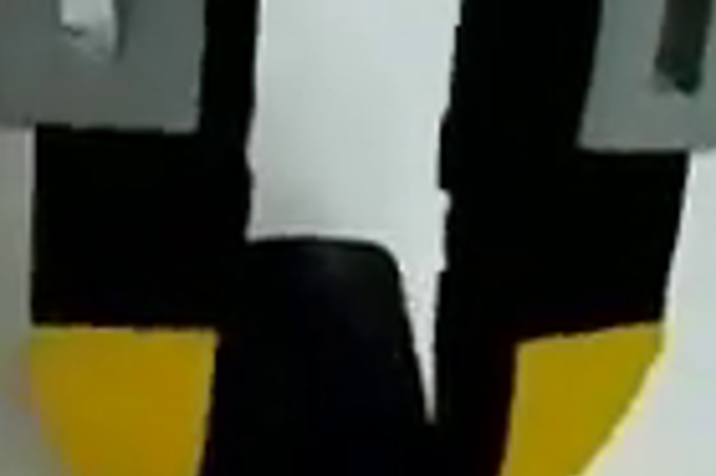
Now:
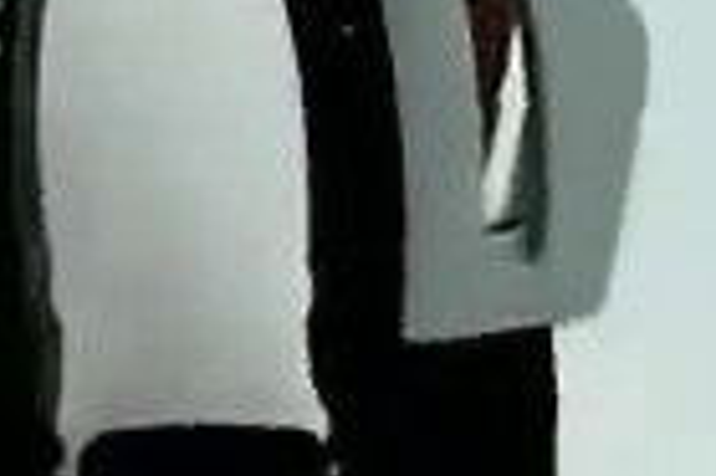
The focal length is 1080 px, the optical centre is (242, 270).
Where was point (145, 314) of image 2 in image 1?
hidden
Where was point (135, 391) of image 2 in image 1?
hidden
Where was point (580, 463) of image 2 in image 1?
hidden
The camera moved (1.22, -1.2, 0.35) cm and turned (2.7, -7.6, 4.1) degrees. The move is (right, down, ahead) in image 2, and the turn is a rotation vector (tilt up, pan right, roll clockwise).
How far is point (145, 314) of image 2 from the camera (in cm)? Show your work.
In image 1: hidden, so can't triangulate
Depth: about 18.7 cm
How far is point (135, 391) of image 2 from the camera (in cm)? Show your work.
In image 1: hidden, so can't triangulate
Depth: about 17.8 cm
